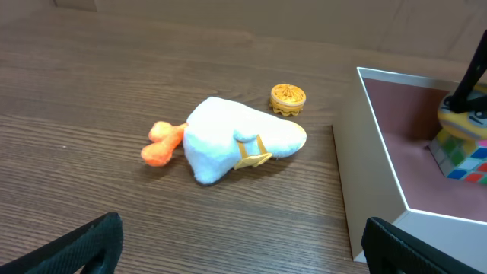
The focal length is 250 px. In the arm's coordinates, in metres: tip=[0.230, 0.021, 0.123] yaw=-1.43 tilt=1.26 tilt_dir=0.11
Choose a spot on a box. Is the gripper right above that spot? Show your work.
Box: pixel (398, 189)
Spot straight below the gripper: below the image
Gap right in the image ~ 0.109 m
Gap up in the image ~ 0.051 m
Image right, in the arm's axes = (cos(yaw), sin(yaw)) = (cos(-1.43), sin(-1.43)) = (0.140, -0.990)
Image up, in the arm's axes = (-sin(yaw), cos(yaw)) = (0.990, 0.140)
Move = gap right * image right + gap up * image up = 0.109 * (0.140, -0.990) + 0.051 * (0.990, 0.140) = (0.066, -0.101) m
Goal = tip + move = (0.230, 0.021) + (0.066, -0.101) = (0.296, -0.080) m
Distance to move = sqrt(0.066**2 + (-0.101)**2) = 0.121 m
Lined up (within 0.02 m)? 0.121 >= 0.02, so no
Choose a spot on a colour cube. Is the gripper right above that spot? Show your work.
Colour cube: pixel (459, 154)
Spot straight below the gripper: below the image
Gap right in the image ~ 0.260 m
Gap up in the image ~ 0.149 m
Image right, in the arm's axes = (cos(yaw), sin(yaw)) = (cos(-1.43), sin(-1.43)) = (0.140, -0.990)
Image up, in the arm's axes = (-sin(yaw), cos(yaw)) = (0.990, 0.140)
Move = gap right * image right + gap up * image up = 0.260 * (0.140, -0.990) + 0.149 * (0.990, 0.140) = (0.184, -0.237) m
Goal = tip + move = (0.230, 0.021) + (0.184, -0.237) = (0.414, -0.216) m
Distance to move = sqrt(0.184**2 + (-0.237)**2) = 0.300 m
Lined up (within 0.02 m)? 0.300 >= 0.02, so no
